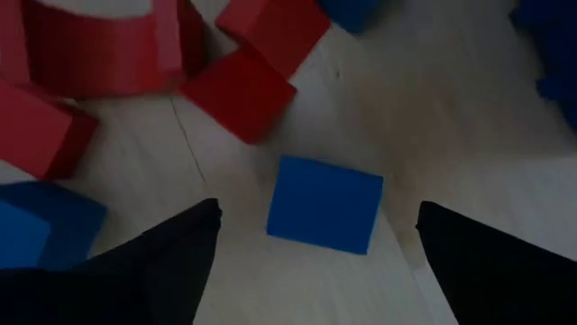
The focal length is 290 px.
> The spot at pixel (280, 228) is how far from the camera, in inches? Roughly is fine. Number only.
4
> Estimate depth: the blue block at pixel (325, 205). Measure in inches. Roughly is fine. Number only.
4
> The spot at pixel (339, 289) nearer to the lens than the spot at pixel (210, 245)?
nope
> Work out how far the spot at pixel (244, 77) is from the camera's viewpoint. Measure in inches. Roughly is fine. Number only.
4
